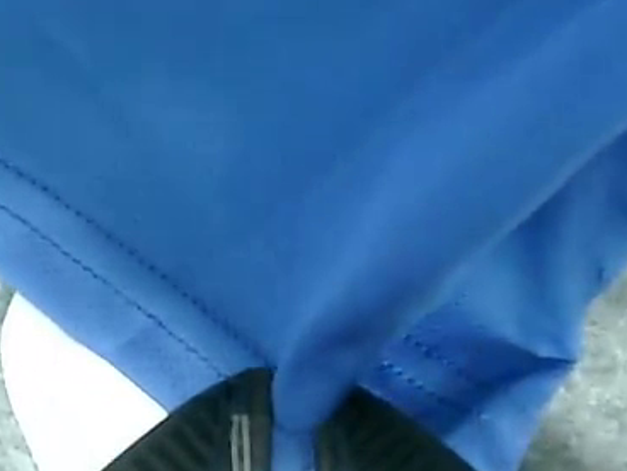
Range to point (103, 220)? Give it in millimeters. Somewhere near 141 mm.
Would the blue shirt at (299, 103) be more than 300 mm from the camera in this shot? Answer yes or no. no
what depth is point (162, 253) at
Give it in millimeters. Roughly 143 mm from the viewpoint.
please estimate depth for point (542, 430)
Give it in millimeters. 180 mm.
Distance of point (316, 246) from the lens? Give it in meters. Close to 0.138 m.
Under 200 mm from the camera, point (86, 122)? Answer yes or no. yes
